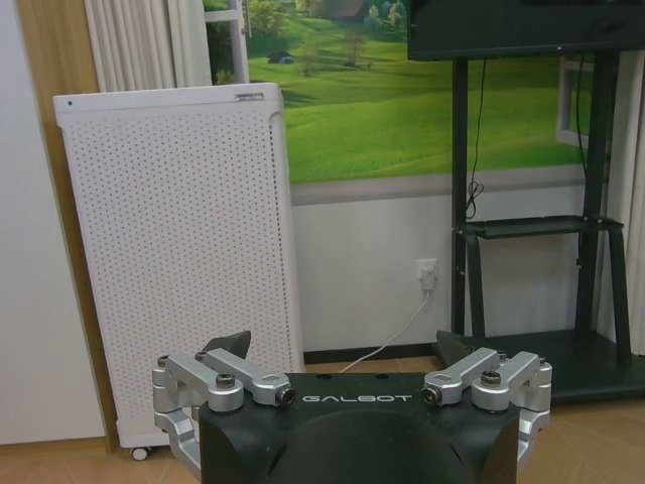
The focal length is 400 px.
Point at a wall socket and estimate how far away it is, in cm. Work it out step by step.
Position in the image: (426, 266)
Edges: (426, 259), (426, 289)
Apparent size = 289 - 259 = 30 px
Physical size ~ 12.2 cm
Depth = focal length * physical size / apparent size = 400 * 12.2 / 30 = 162.7 cm
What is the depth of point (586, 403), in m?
1.33
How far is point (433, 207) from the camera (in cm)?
156.9
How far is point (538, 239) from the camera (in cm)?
160.4
